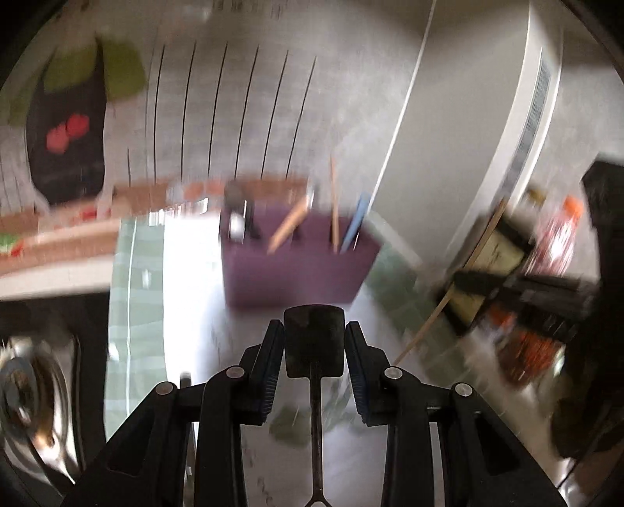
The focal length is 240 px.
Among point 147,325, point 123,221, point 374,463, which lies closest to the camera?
point 374,463

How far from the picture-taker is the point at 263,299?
278 millimetres

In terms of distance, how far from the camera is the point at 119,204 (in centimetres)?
25.9

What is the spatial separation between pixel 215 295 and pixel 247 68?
0.299 metres

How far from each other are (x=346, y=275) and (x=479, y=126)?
0.280m

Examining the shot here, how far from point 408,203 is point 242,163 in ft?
0.908

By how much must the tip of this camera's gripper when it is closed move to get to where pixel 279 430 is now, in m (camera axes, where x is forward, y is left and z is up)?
(0.061, 0.032, -0.127)

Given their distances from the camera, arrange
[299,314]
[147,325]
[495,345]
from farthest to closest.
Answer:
[495,345], [147,325], [299,314]

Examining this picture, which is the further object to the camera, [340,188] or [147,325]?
[340,188]

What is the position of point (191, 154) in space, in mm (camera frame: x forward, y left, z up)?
(270, 165, 148)

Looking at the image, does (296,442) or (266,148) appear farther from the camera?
(266,148)

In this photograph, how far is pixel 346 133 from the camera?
1.119ft

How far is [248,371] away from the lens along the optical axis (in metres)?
0.079

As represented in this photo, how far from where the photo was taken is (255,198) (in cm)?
36.1

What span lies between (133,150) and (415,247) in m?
0.455

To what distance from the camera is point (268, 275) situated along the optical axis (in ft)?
0.831

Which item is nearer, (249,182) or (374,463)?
(374,463)

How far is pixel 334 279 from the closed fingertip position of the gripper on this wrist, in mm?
159

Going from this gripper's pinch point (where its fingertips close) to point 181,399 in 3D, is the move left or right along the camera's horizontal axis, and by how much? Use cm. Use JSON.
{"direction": "left", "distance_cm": 4.5}

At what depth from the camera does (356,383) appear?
0.084 m

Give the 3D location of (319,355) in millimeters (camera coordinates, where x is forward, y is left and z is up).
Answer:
(112, -3, -45)

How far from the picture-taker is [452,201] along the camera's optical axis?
0.978 ft

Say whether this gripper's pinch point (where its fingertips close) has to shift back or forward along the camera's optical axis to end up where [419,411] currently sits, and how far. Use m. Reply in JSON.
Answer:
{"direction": "back", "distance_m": 0.075}

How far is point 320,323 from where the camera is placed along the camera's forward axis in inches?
4.50

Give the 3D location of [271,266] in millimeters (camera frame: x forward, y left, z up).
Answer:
(245, 43, -2)

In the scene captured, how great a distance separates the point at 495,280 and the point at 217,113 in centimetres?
34.8

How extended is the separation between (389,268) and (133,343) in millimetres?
378
